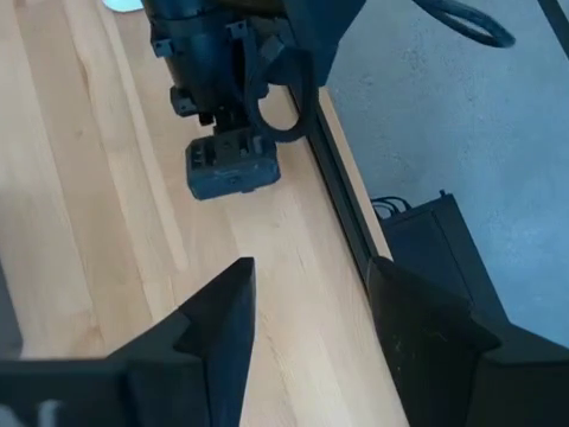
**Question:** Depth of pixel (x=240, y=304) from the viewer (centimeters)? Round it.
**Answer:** I'd estimate 8 centimeters.

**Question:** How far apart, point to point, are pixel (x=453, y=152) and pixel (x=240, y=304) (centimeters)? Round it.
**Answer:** About 133 centimeters apart.

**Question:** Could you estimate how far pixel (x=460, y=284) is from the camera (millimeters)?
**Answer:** It's 725 millimeters away.

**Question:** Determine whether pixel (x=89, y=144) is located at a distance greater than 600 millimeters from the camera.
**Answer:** nope

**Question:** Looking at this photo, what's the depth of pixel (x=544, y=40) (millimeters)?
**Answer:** 1373 millimeters or so.

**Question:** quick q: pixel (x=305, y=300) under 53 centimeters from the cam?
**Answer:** yep

